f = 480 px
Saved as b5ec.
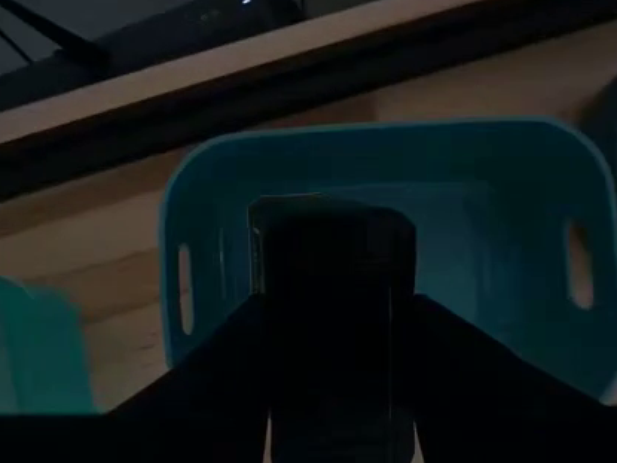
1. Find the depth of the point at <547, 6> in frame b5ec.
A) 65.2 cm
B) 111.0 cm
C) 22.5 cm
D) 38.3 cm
C
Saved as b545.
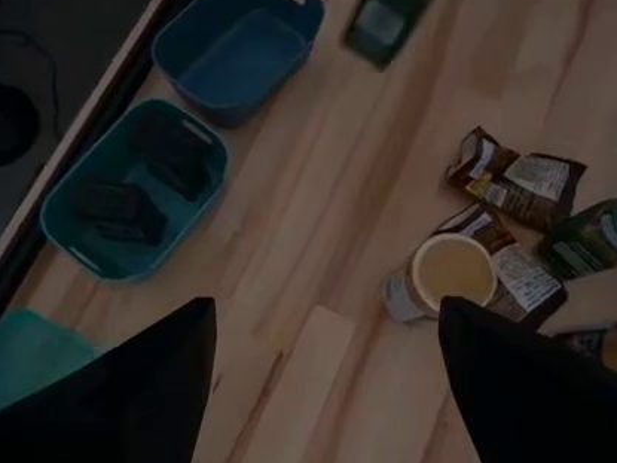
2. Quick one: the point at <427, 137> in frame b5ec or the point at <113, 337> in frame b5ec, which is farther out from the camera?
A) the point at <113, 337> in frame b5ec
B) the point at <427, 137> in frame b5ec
A
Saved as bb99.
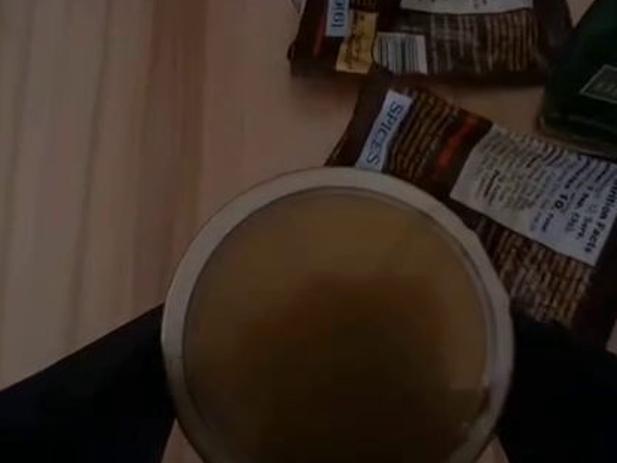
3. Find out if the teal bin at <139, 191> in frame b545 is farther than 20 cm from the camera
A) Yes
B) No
A
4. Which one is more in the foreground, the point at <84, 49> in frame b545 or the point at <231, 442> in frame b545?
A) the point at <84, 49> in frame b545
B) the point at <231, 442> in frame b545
B
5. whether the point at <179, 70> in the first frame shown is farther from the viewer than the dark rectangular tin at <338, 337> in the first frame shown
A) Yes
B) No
A
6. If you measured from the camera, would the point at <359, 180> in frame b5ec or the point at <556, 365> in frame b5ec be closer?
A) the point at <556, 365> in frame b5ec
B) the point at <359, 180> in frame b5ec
A
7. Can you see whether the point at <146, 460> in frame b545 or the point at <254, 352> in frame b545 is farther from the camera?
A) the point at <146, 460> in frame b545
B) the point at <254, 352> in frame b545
B
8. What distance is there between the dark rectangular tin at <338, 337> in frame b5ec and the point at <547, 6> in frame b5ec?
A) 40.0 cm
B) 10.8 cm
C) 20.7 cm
C
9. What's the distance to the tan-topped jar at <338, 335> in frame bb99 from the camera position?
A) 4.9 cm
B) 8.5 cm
B
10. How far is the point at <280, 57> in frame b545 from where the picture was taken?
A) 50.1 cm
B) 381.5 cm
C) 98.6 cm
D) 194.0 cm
A
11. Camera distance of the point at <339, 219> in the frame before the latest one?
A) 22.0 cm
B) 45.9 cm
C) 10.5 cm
B
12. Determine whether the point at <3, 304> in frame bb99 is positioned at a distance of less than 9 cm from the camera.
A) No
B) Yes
A
